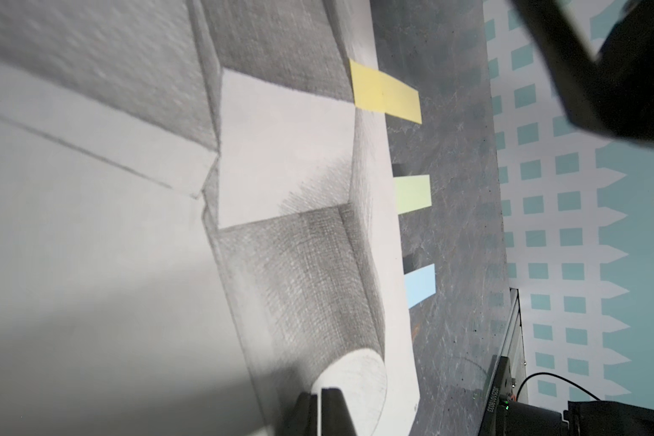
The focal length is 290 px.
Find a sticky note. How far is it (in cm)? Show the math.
Position in the image: (414, 198)
Edge pixels: (411, 176), (414, 209)
Apparent size = √((414 - 411)² + (209 - 176)²) = 33 px
True size ≈ 2.2 cm
Distance from the camera = focal length · true size / apparent size = 290 · 2.2 / 33 = 19.3 cm
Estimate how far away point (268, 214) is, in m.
0.086
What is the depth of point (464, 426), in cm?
26.6
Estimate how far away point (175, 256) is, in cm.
6.5
